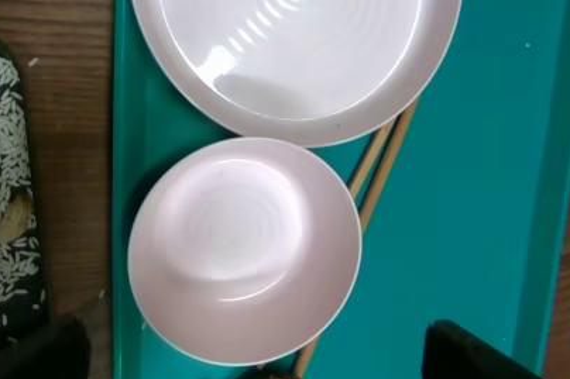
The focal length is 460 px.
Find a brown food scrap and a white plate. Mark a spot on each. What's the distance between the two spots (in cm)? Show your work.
Brown food scrap: at (13, 224), depth ~ 24.3 cm
White plate: at (299, 11), depth ~ 25.8 cm
Difference across the image ~ 19.4 cm
Depth difference = 25.8 - 24.3 = 1.5 cm
Straight-line distance = sqrt(difference across the image**2 + depth difference**2) = sqrt(19.4**2 + 1.5**2) = 19.5 cm
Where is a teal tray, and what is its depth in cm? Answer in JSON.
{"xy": [464, 233], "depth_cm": 31.5}
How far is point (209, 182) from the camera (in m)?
0.257
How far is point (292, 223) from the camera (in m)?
0.275
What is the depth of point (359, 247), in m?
0.241
